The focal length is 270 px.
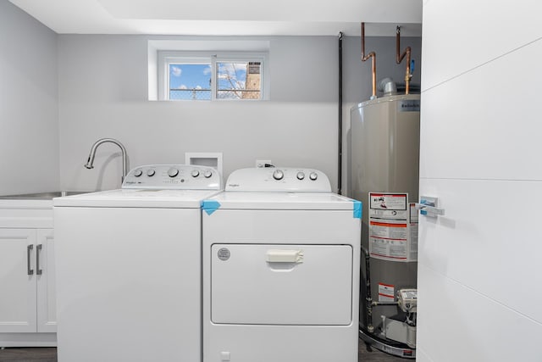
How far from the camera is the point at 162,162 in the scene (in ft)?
6.60

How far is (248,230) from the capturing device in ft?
3.79

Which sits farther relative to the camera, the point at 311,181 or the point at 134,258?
the point at 311,181

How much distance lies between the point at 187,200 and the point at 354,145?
107 cm

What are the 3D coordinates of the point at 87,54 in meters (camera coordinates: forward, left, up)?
(1.98, 1.35, 0.93)

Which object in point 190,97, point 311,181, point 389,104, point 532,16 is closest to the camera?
point 532,16

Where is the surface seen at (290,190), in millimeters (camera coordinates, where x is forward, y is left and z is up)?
(1702, -126, -59)

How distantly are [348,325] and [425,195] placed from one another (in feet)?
2.08

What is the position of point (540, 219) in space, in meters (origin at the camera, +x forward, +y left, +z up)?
(0.59, -0.59, -0.08)

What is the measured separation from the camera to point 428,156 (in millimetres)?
1020

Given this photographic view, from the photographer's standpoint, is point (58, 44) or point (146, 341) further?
point (58, 44)

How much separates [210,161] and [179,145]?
25cm

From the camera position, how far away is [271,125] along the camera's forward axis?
200 centimetres

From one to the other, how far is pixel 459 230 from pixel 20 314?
2131 mm

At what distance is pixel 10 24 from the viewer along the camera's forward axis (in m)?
1.63

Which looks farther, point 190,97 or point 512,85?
point 190,97

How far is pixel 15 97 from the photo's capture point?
5.45ft

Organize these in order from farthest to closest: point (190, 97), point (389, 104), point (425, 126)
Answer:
point (190, 97) → point (389, 104) → point (425, 126)

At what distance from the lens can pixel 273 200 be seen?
1.19 meters

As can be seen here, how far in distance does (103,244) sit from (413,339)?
158 centimetres

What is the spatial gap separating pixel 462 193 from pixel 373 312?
0.99 m

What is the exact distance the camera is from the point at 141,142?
78.8 inches

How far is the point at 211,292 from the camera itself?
1.17 metres
